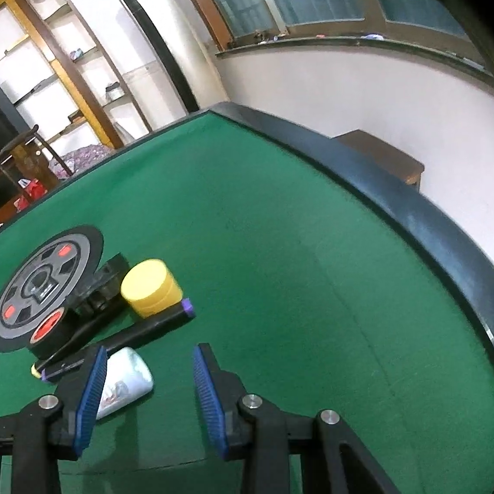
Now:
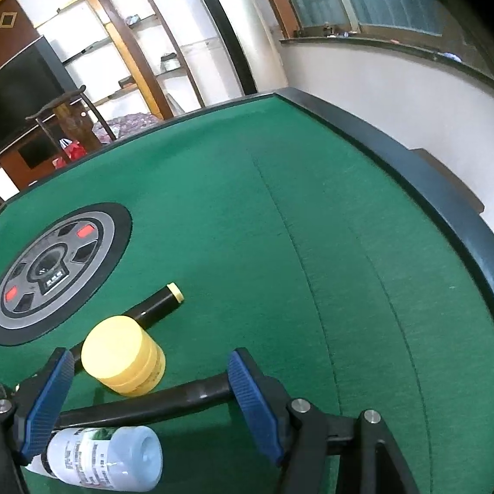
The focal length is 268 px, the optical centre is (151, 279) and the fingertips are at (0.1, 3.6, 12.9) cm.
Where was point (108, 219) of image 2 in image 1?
[82, 238]
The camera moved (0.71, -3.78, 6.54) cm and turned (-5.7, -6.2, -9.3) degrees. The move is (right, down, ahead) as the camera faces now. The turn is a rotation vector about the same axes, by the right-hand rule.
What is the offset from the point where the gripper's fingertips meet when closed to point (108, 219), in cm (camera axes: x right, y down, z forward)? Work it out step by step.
Match in image 1: (82, 238)
Lens distortion: small
With the camera's turn undone = (82, 238) rotated by (5.7, 6.2, 9.3) degrees = (121, 203)
Disparity in y = 203 - 219 = -16 px
Pixels from centre = 203 - 279 = -76 px
Depth = (focal length * move down - pixels from centre * move ahead) / disparity = (268 * (-3.78) - (-76) * 6.54) / (-16) = (-1013.04 - (-497.04)) / (-16) = -516 / (-16) = 32.2 cm
Right of the camera ~ -5.3 cm
Down from the camera ~ -7.4 cm
From the fingertips = (right, down, depth) - fingertips = (-5.3, -7.4, 32.2) - (0.1, 3.6, 12.9) = (-5.4, -11.0, 19.3) cm
Is that point where the fingertips would close? no
